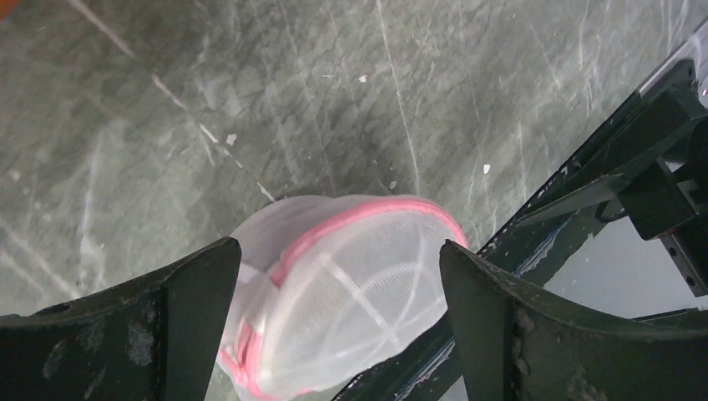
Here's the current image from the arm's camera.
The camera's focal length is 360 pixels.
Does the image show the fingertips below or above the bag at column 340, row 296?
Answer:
above
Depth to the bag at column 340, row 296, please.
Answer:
7.2 in
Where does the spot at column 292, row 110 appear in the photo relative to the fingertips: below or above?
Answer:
above
